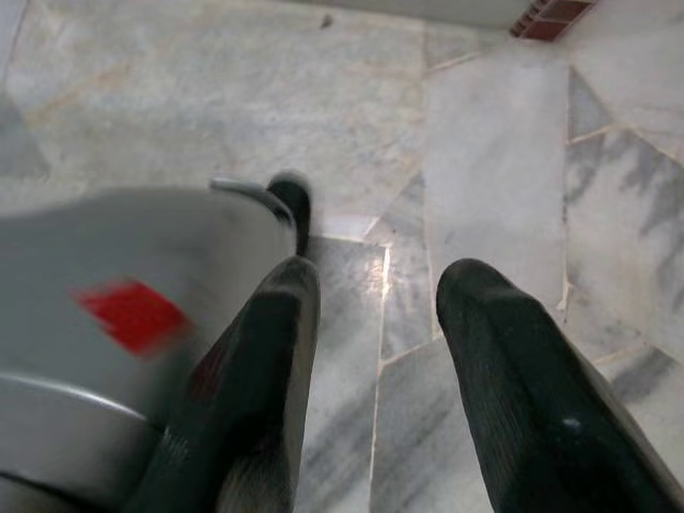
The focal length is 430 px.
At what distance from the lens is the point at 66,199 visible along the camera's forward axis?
608mm

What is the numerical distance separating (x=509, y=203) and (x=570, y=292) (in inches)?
6.16

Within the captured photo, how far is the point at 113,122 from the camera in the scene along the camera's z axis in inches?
23.82

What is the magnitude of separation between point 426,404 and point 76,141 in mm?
623

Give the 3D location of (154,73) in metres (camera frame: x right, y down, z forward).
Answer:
(-0.262, -0.253, 0.602)

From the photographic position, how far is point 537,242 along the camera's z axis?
0.619m

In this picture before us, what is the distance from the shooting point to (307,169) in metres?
0.611

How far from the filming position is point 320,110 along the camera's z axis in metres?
0.608

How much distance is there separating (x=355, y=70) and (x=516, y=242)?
0.336 meters

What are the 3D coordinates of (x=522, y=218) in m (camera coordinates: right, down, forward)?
(0.260, -0.050, 0.618)

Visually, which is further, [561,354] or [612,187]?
[612,187]

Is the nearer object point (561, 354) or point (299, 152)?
point (561, 354)

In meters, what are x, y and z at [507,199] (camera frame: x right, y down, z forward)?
(0.238, -0.077, 0.617)

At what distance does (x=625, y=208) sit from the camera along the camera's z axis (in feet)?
2.039

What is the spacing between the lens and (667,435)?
2.049 feet

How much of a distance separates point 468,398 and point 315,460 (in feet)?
1.992

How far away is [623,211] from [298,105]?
0.492 m

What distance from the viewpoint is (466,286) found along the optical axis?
8.7cm

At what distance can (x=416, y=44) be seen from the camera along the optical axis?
60.6 centimetres

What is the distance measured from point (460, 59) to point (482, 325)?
2.047 feet
